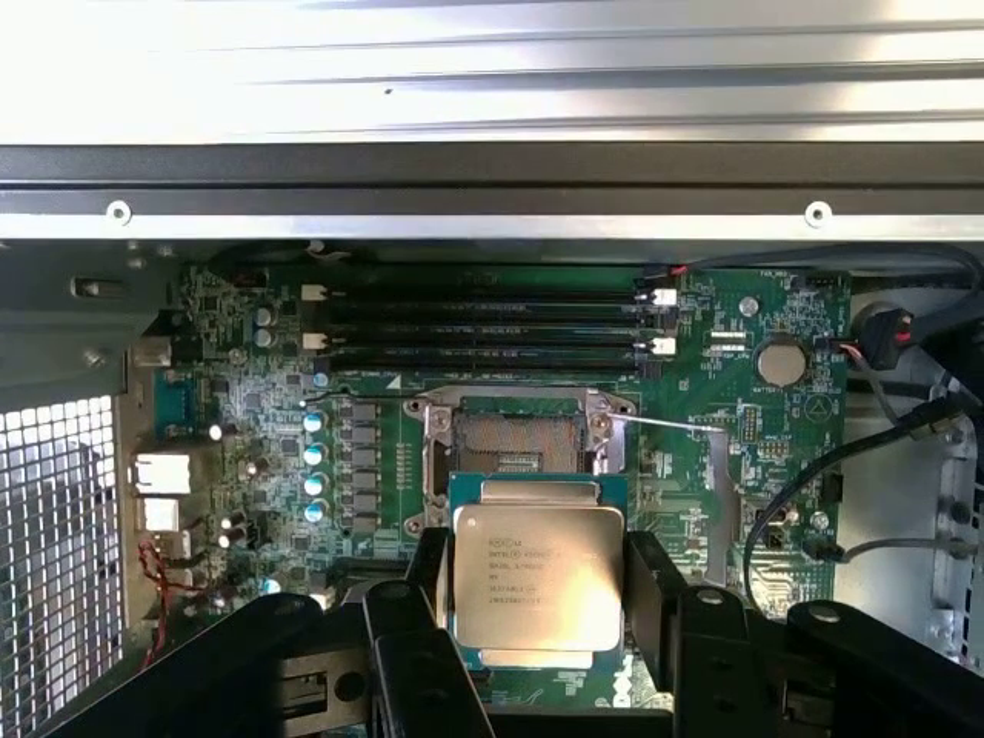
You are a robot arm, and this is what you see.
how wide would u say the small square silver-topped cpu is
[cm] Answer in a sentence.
The width across the small square silver-topped cpu works out to 4 cm.
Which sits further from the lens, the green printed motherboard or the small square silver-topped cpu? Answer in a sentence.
Looking at the small square silver-topped cpu and the green printed motherboard, the one further back is the green printed motherboard.
